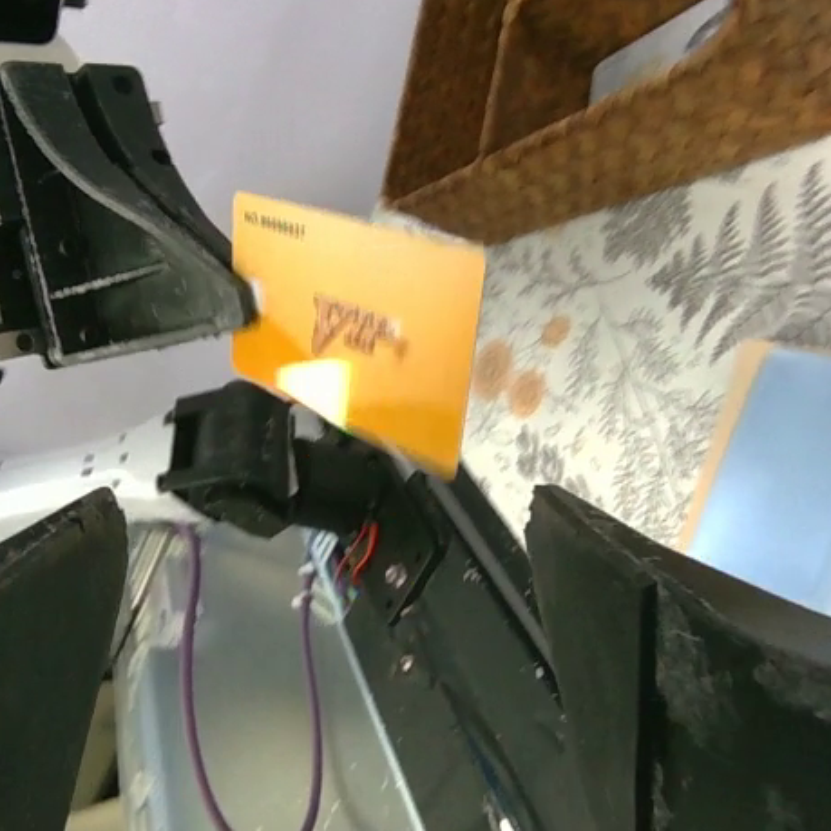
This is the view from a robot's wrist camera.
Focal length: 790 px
Ignoring sideways offset, the card at (362, 324) is ahead of the fingertips along the tool axis by 0.058 meters.
Measured left/right from the fingertips, the card at (362, 324) sits 0.008 meters to the right.
